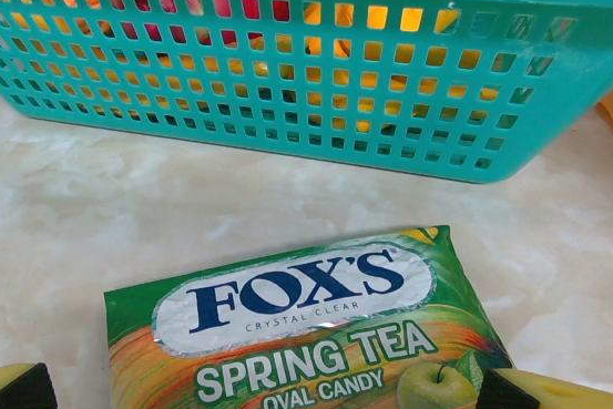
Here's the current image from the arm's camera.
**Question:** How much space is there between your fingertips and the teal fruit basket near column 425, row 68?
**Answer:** 12.0 centimeters from the fingertips.

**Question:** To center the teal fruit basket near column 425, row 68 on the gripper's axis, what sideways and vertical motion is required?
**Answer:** Move 5.5 centimeters to the right and 5.6 centimeters up.

